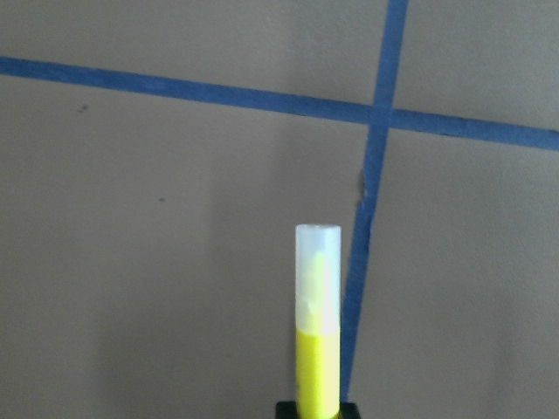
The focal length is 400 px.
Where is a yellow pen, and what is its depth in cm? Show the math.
Position in the image: (317, 240)
Edge pixels: (295, 321), (339, 321)
Size in the image = 339 − 295 = 44 px
True size ≈ 1.4 cm
Distance = focal length × true size / size in the image = 400 × 1.4 / 44 = 12.7 cm
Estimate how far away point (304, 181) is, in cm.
21.5
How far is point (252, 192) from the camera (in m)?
0.217
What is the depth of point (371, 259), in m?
0.214
